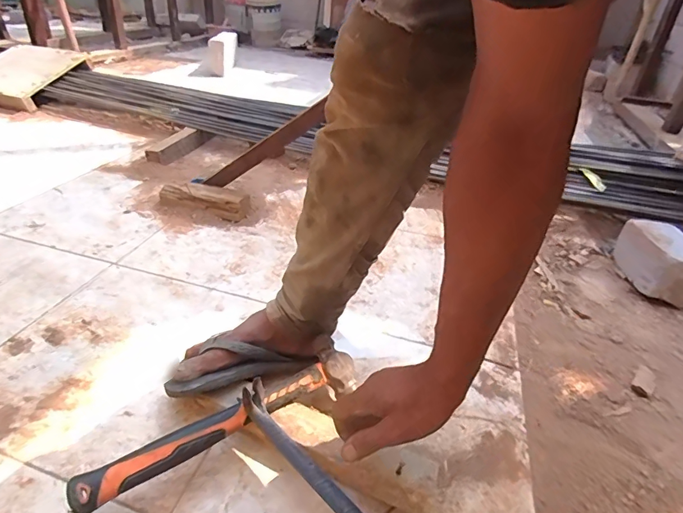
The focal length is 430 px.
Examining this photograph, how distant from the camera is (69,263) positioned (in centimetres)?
84.3

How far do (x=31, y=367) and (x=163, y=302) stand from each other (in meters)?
0.227

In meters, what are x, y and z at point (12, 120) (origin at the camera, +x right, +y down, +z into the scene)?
(-1.183, -0.486, 1.453)

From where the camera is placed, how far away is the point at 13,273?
30.97 inches

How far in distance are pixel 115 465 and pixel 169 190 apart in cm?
75.3

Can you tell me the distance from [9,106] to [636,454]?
2095 millimetres

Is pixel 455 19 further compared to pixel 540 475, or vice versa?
pixel 540 475

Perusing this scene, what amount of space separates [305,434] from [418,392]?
18.5 centimetres

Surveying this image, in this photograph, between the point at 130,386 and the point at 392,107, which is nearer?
the point at 392,107

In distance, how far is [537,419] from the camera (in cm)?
65.1

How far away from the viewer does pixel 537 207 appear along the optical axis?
34.6cm

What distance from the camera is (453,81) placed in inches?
14.28

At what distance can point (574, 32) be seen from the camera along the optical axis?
26.4 centimetres

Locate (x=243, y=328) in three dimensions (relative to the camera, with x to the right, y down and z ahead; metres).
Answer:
(-0.147, 0.106, 0.627)

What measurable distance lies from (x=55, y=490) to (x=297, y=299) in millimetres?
356

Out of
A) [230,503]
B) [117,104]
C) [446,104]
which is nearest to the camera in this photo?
[446,104]

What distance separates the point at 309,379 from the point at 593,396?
0.456 m

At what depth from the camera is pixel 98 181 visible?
3.827 ft

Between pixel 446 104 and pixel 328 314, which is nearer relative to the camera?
pixel 446 104

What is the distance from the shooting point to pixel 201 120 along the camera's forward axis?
5.178 feet

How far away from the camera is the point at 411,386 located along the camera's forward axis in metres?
0.429

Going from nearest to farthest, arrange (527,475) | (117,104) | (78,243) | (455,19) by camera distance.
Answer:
1. (455,19)
2. (527,475)
3. (78,243)
4. (117,104)

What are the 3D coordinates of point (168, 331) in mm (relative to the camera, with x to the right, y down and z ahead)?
(-293, 126, 704)
